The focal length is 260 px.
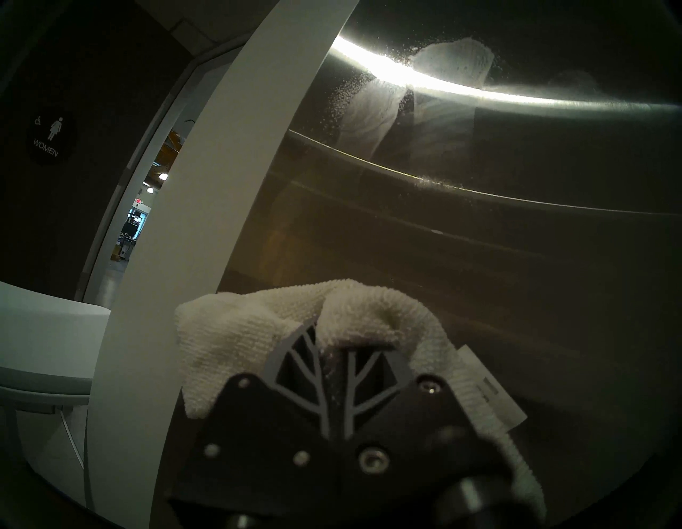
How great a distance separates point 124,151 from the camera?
1.256m

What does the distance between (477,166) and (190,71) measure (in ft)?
6.674

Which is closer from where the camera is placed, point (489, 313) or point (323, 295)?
point (489, 313)

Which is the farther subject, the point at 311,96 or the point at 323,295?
the point at 311,96

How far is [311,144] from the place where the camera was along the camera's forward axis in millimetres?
161

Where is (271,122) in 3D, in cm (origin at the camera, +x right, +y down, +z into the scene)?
(-7.7, -16.5, 29.3)

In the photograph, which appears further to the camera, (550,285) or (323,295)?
(323,295)

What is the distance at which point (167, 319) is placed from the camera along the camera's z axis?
276 millimetres

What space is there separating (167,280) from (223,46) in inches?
66.67

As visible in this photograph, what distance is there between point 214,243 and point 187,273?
5.0 centimetres

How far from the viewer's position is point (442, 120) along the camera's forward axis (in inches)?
4.91

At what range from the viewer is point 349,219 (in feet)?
0.428

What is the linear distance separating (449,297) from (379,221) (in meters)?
0.047

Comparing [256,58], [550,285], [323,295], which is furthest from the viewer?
[256,58]

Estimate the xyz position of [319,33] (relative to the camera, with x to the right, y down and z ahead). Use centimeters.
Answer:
(-2.4, -31.8, 31.8)

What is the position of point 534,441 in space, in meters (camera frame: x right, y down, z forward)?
(0.067, 0.061, 0.071)

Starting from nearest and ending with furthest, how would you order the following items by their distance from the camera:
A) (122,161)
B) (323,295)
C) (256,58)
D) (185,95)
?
(323,295) < (256,58) < (122,161) < (185,95)

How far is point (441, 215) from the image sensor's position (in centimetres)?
11.0

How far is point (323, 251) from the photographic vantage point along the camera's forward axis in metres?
0.132

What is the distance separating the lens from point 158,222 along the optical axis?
35.6 centimetres

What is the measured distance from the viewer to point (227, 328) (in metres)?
0.114

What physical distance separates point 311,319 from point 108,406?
39.9 centimetres

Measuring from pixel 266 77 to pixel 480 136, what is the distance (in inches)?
13.84
